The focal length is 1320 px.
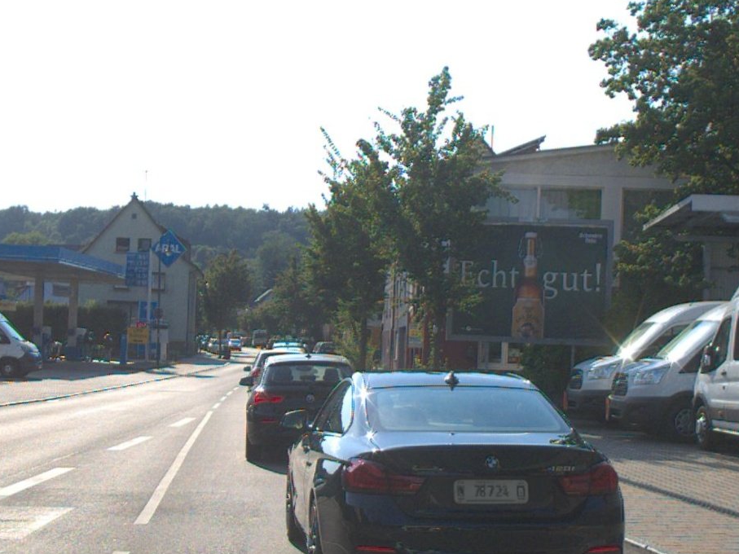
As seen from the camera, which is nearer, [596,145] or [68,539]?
[68,539]

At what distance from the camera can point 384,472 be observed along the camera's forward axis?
281 inches

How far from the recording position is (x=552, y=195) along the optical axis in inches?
1490

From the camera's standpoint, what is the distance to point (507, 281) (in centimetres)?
3143

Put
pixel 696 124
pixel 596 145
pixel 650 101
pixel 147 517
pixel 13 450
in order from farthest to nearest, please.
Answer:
pixel 596 145 → pixel 650 101 → pixel 696 124 → pixel 13 450 → pixel 147 517

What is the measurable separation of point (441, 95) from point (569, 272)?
16.7 ft

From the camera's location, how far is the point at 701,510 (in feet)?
41.8

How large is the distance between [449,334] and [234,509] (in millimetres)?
19024

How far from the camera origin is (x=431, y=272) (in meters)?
31.2

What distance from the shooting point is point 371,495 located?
6945mm

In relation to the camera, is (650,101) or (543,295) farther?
(650,101)

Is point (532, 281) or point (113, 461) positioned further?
point (532, 281)

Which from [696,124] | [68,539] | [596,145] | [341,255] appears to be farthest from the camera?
[341,255]

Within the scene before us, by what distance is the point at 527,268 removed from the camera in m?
31.4

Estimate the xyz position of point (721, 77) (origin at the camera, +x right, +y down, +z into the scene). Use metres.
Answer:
(7.79, -4.20, 30.02)

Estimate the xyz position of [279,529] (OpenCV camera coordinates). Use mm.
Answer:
(-777, 2070, 11189)

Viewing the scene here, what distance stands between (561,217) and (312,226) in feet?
39.6

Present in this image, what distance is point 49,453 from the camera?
1880cm

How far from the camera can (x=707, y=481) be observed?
15.6 meters

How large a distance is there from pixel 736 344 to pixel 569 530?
539 inches

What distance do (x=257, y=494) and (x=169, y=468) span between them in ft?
9.66

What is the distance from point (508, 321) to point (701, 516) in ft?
63.2

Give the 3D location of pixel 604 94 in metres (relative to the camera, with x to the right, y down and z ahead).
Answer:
(5.97, -4.42, 34.20)
